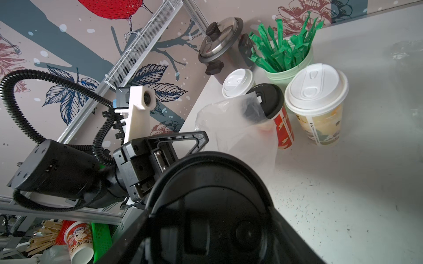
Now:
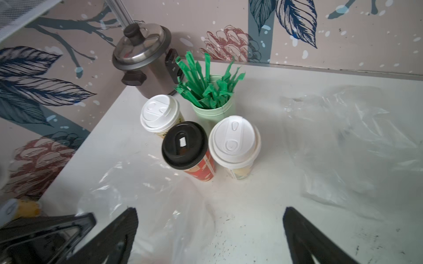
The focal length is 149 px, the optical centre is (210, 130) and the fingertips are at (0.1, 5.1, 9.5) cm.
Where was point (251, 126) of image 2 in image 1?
[334, 69]
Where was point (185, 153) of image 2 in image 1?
[262, 107]
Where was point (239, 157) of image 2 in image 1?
[320, 101]
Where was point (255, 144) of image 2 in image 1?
[339, 86]
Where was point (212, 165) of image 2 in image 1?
[290, 127]
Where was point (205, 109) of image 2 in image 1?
[279, 72]
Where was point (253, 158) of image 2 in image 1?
[339, 101]
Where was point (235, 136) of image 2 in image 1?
[314, 83]
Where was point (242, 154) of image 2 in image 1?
[323, 97]
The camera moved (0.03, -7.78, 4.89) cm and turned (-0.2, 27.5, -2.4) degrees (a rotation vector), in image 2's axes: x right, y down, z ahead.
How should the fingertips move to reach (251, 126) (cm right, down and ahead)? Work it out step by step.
Match in image 1: (334, 69)
Lens distortion: small, but non-square pixels can throw off triangulation
Estimated depth ≈ 24.9 cm
Right of the camera ≈ 7.0 cm
Down from the camera ≈ -0.7 cm
From the fingertips = (right, down, depth) - fingertips = (7.0, -0.7, 24.9) - (0.1, 5.1, 9.5) = (6.9, -5.8, 15.4) cm
Between the fingers? no
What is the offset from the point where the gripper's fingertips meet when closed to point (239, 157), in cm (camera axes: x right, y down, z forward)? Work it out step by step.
Match in image 1: (320, 101)
Lens distortion: small, but non-square pixels can throw off triangulation
Estimated depth ≈ 23.4 cm
Right of the camera ≈ 4.7 cm
Down from the camera ≈ 4.0 cm
From the fingertips = (right, down, depth) - fingertips = (4.7, 4.0, 23.4) - (0.1, 5.1, 9.5) = (4.6, -1.1, 13.9) cm
Between the fingers? no
